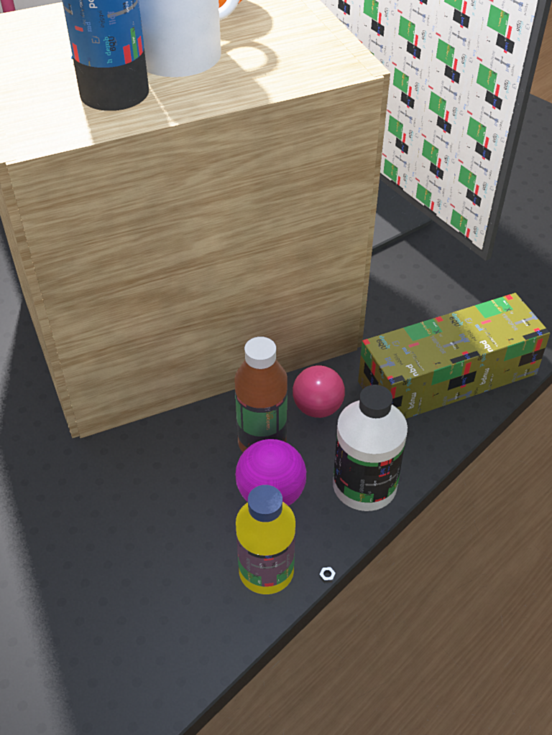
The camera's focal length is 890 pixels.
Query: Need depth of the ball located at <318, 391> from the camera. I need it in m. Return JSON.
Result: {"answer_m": 0.942}
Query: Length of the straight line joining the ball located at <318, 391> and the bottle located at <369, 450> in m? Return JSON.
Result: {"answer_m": 0.131}
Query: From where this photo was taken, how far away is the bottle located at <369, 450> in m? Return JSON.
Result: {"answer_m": 0.828}
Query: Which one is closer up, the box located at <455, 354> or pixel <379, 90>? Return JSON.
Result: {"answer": "pixel <379, 90>"}
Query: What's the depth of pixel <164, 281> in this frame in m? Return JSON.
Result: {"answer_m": 0.852}
